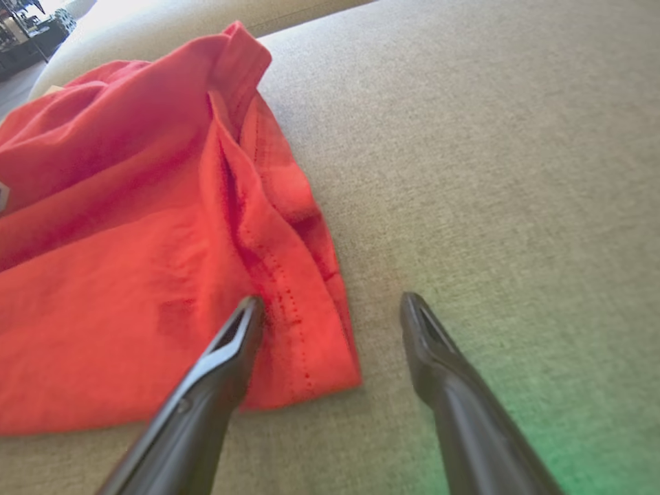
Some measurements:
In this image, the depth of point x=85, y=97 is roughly 0.17m.
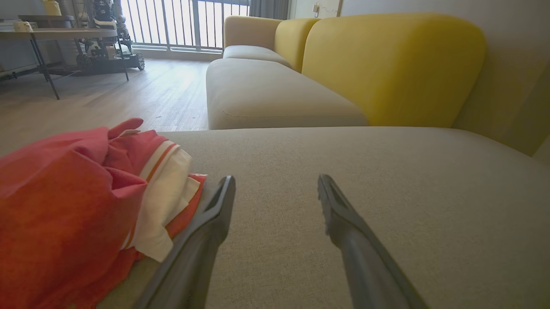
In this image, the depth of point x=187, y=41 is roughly 3.01m.
